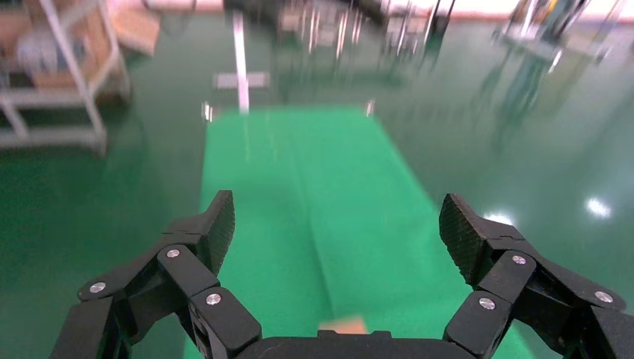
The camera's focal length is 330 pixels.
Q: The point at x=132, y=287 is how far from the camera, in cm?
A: About 9.1 centimetres.
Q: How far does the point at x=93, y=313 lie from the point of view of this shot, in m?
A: About 0.078 metres from the camera.
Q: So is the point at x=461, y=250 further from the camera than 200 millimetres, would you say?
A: no
